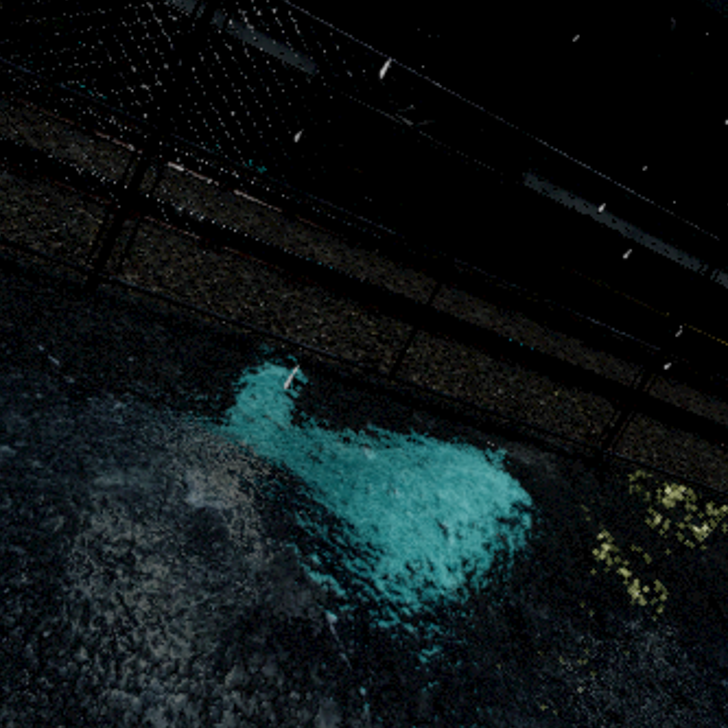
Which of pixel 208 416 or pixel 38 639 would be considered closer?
pixel 38 639

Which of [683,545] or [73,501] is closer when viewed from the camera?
[73,501]

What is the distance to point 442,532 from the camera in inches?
169

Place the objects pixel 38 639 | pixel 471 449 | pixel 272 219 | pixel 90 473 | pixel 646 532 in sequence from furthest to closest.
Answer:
pixel 272 219
pixel 646 532
pixel 471 449
pixel 90 473
pixel 38 639

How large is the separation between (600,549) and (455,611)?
1.54 meters

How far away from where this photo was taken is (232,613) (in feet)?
10.2

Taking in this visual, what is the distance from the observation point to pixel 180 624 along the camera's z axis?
3010 millimetres

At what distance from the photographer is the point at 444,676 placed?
3334 mm

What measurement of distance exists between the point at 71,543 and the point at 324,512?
120 cm

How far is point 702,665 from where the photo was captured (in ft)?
14.6

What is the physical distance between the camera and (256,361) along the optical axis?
4.97 m

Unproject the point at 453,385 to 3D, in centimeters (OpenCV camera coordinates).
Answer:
(79, 16, 590)

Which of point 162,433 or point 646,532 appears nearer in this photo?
point 162,433

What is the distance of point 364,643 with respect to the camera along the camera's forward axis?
3278 mm

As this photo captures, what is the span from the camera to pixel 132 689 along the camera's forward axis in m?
2.80

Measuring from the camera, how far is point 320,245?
7675mm

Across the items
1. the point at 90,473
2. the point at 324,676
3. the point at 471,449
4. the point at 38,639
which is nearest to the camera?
the point at 38,639

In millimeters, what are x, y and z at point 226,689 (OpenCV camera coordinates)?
(-462, 1174, 2916)

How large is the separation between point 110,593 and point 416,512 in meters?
1.82

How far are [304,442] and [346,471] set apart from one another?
299 millimetres

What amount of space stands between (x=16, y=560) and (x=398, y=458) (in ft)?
7.37

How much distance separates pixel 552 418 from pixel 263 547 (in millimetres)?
3542

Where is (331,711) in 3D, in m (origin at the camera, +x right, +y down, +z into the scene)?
(-0.08, 1.33, 3.02)
